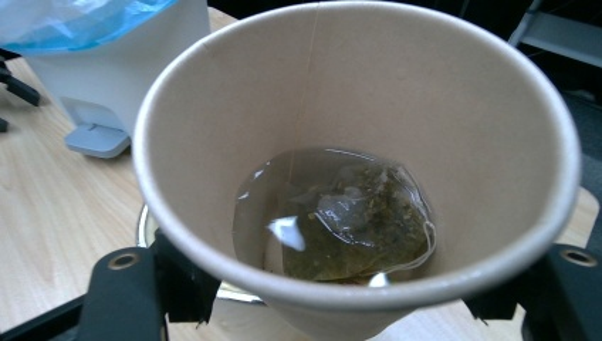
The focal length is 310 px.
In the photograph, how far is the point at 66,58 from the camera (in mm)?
286

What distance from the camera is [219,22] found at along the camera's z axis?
649 mm

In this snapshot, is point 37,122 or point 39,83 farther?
point 39,83

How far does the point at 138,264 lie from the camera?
6.4cm

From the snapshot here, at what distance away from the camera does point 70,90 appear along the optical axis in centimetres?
32.2

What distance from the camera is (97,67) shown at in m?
0.290

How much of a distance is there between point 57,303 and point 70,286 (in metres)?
0.015

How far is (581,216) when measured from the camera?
34.2 centimetres

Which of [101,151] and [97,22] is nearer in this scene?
[97,22]

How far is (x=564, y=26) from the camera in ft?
4.900

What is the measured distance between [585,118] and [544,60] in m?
0.418

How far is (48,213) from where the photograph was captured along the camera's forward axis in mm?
318

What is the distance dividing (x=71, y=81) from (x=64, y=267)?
0.182 m

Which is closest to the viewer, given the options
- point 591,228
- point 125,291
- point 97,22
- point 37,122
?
point 125,291

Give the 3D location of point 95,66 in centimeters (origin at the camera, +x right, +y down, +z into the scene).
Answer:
(-19.2, -9.8, 28.8)

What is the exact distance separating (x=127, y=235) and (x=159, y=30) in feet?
0.675

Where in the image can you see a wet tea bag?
(355, 219)

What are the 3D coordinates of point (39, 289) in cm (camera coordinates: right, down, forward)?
(-22.7, 10.3, 26.7)
